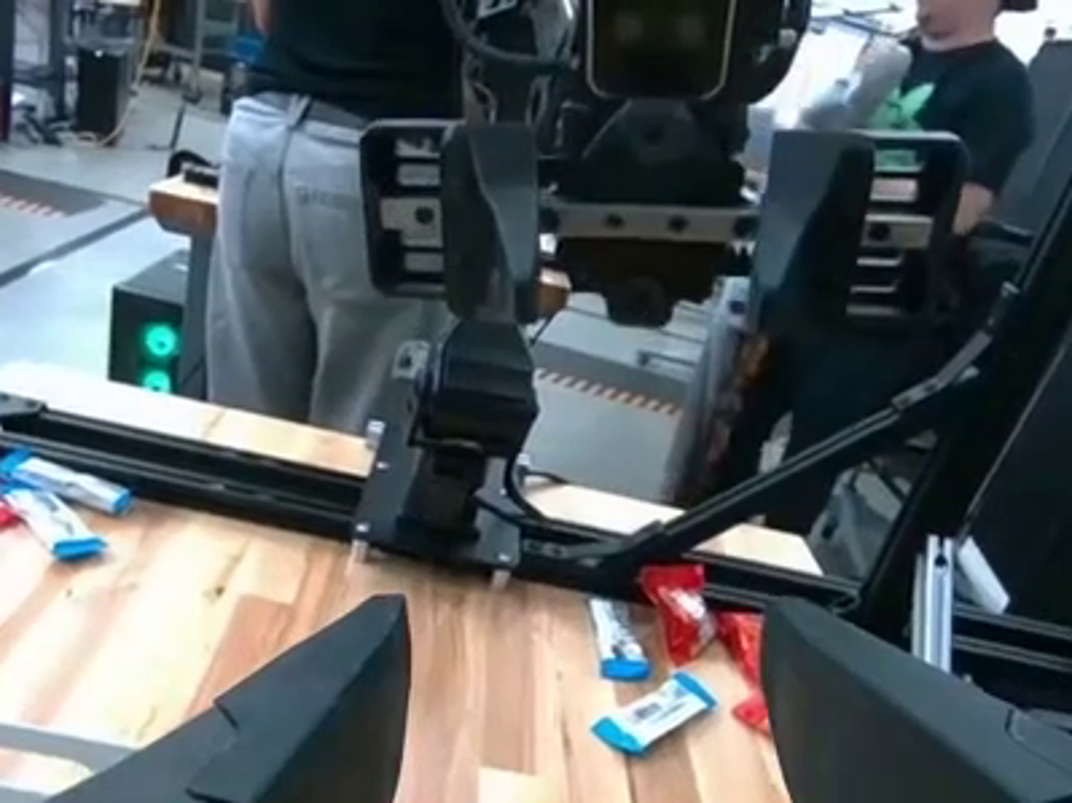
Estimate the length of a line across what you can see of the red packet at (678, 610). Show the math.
Real size ≈ 7.2 cm
Endpoints: (669, 568), (690, 659)
Size in pixels = √((690 - 669)² + (659 - 568)²) = 93 px
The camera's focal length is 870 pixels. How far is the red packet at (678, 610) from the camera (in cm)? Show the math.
Depth = focal length · real size / size in pixels = 870 · 7.2 / 93 = 67.4 cm
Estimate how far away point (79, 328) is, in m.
3.11
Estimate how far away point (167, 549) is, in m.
0.60
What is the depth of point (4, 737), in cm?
33.9
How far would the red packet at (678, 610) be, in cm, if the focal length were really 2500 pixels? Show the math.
Depth = focal length · real size / size in pixels = 2500 · 7.2 / 93 = 193.5 cm
